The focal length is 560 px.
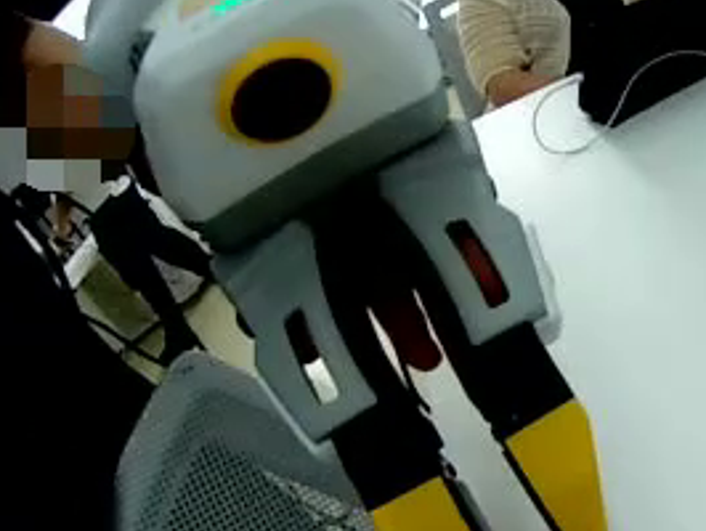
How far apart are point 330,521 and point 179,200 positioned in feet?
0.71

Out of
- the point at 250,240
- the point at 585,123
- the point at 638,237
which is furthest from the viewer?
the point at 585,123

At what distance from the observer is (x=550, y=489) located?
11.3 centimetres

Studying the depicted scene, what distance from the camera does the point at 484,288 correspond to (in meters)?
0.14

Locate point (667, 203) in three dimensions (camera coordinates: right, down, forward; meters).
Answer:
(0.235, -0.053, 0.375)

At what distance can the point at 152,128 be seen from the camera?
11.8 cm

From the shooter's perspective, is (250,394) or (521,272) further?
(250,394)

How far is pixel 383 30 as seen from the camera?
115 millimetres

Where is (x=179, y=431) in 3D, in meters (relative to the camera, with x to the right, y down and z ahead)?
(-0.093, 0.078, 0.267)

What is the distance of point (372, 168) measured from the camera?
15.3 centimetres

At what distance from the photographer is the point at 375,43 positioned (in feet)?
0.38

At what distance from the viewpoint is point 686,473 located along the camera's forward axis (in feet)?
0.70

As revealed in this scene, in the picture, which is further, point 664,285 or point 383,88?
point 664,285

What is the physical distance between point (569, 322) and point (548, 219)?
13.8cm

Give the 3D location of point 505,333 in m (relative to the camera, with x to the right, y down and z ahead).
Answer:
(0.036, 0.016, 0.129)

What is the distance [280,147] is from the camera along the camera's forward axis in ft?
0.42

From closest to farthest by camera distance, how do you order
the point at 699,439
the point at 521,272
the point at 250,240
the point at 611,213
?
the point at 521,272 < the point at 250,240 < the point at 699,439 < the point at 611,213

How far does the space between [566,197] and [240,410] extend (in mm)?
333

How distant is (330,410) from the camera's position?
137 millimetres

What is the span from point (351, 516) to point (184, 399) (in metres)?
0.11

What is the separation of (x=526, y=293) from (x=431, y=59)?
2.46 inches

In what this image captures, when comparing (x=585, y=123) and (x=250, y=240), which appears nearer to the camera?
(x=250, y=240)
